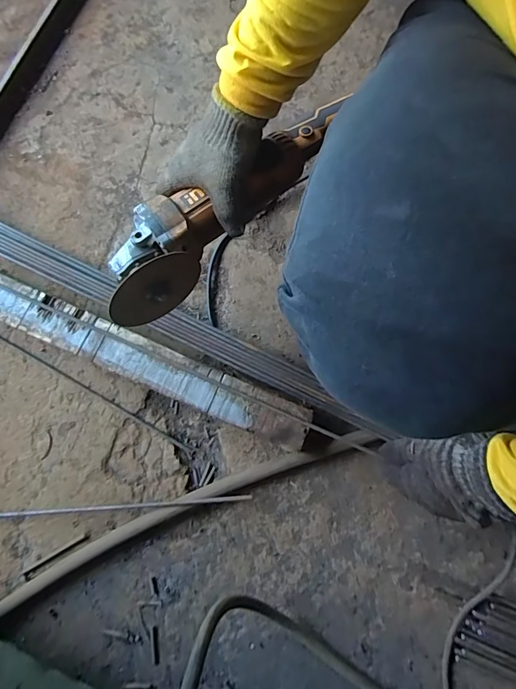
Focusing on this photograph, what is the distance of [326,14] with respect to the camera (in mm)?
302

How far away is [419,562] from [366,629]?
10.4cm

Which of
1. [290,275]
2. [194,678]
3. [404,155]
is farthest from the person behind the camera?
[194,678]

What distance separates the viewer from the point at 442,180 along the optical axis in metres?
0.17

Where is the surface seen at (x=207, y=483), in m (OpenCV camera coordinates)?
(-0.067, 0.177, 0.609)

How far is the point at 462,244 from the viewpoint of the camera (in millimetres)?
164

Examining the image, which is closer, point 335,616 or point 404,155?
point 404,155

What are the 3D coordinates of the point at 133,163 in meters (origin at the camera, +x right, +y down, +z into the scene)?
(-0.195, -0.289, 0.627)

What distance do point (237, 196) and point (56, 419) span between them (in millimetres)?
418

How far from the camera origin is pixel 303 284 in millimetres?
212

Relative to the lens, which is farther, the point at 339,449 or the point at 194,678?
the point at 339,449

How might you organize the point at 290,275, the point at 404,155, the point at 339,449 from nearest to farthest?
the point at 404,155 → the point at 290,275 → the point at 339,449

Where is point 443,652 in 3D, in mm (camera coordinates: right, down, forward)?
(228, 364, 584)

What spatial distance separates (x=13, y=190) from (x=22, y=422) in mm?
349

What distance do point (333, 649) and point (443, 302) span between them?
57.7 centimetres

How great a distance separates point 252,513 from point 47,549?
0.893ft

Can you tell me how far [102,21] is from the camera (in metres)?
0.64

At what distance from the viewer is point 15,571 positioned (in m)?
0.61

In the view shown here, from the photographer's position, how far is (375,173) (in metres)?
0.19

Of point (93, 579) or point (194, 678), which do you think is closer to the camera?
point (194, 678)

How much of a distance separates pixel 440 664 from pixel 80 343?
1.963ft

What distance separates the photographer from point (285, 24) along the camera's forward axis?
30.6 cm

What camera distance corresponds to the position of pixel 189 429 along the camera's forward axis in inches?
24.33
